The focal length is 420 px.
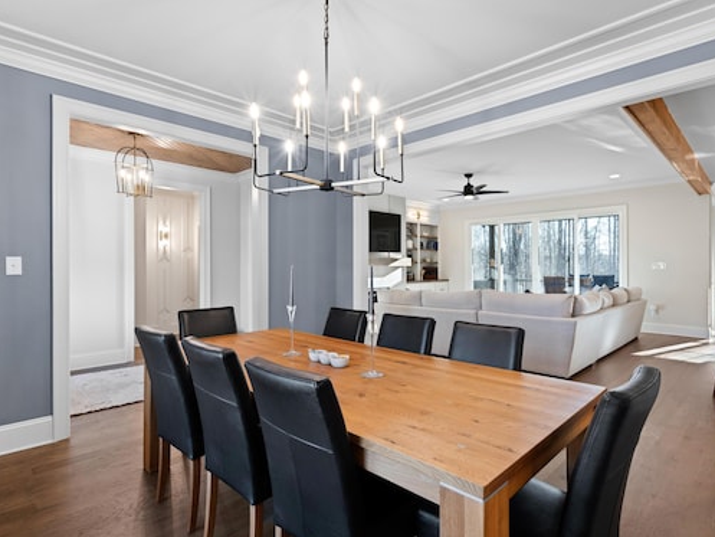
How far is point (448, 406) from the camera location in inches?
58.1

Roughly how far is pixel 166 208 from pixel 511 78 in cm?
522

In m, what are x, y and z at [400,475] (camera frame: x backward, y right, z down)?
(-1.17, 0.12, 0.57)

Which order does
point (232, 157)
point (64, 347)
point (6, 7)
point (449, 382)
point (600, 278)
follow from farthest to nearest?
point (600, 278), point (232, 157), point (64, 347), point (6, 7), point (449, 382)

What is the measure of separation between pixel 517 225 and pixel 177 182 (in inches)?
251

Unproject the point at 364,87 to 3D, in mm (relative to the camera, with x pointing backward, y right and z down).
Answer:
(-3197, 63, -1381)

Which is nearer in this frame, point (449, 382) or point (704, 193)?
point (449, 382)

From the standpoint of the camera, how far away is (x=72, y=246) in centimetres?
508

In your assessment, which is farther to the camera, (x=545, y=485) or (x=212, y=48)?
(x=212, y=48)

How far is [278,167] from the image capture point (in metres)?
4.25

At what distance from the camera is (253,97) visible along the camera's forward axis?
3504mm

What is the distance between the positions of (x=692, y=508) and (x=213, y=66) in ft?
12.5

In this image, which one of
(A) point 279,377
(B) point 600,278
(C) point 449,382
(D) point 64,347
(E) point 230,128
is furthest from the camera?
(B) point 600,278

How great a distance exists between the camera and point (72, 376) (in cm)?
472

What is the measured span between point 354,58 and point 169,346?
211 centimetres

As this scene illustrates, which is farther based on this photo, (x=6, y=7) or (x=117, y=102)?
(x=117, y=102)

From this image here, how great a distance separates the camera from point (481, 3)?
2.17m

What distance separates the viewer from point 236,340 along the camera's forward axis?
2771mm

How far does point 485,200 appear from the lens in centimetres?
874

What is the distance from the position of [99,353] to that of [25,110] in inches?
124

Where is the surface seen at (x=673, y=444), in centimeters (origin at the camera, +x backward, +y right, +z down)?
(-269, 211, 117)

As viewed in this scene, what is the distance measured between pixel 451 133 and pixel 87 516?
11.3 ft

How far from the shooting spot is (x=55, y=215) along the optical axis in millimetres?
3038
